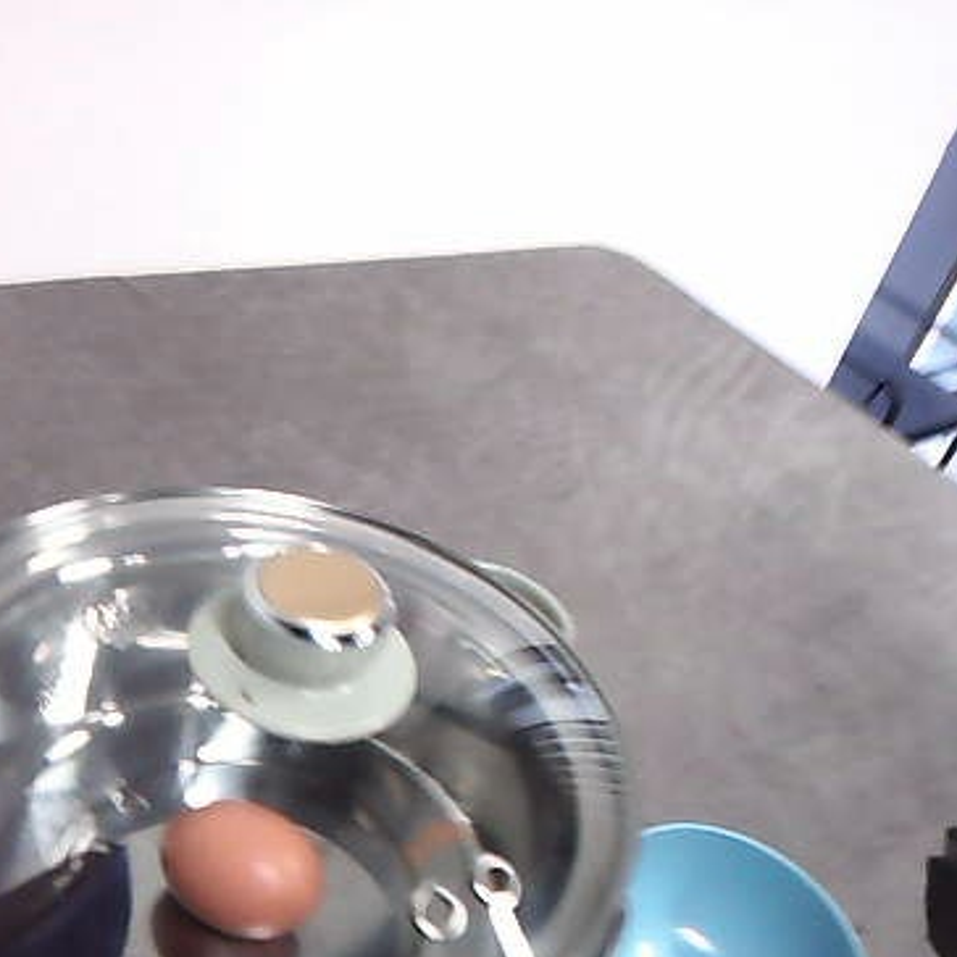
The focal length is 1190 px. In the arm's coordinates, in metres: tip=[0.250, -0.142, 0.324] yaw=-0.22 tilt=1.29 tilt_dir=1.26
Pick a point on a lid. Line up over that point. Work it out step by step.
Lid: pixel (46, 713)
Going straight down, the gripper lands: below the image
Error right in the image ≈ -0.114 m
Error up in the image ≈ 0.220 m
Image right, in the arm's axes = (cos(yaw), sin(yaw)) = (cos(-0.22), sin(-0.22)) = (0.976, -0.218)
Image up, in the arm's axes = (-sin(yaw), cos(yaw)) = (0.218, 0.976)
Move = error right × image right + error up × image up = -0.114 × (0.976, -0.218) + 0.220 × (0.218, 0.976) = (-0.063, 0.240) m
Goal = tip + move = (0.250, -0.142) + (-0.063, 0.240) = (0.187, 0.098) m
Distance to move = √((-0.063)² + 0.240²) = 0.248 m
Lined up before moving (within 0.02 m)? 0.248 ≥ 0.02, so no
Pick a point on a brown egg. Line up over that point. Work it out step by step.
Brown egg: pixel (240, 863)
Going straight down, the gripper lands: below the image
Error right in the image ≈ -0.039 m
Error up in the image ≈ 0.188 m
Image right, in the arm's axes = (cos(yaw), sin(yaw)) = (cos(-0.22), sin(-0.22)) = (0.976, -0.218)
Image up, in the arm's axes = (-sin(yaw), cos(yaw)) = (0.218, 0.976)
Move = error right × image right + error up × image up = -0.039 × (0.976, -0.218) + 0.188 × (0.218, 0.976) = (0.003, 0.192) m
Goal = tip + move = (0.250, -0.142) + (0.003, 0.192) = (0.253, 0.050) m
Distance to move = √(0.003² + 0.192²) = 0.192 m
Lined up before moving (within 0.02 m)? 0.192 ≥ 0.02, so no
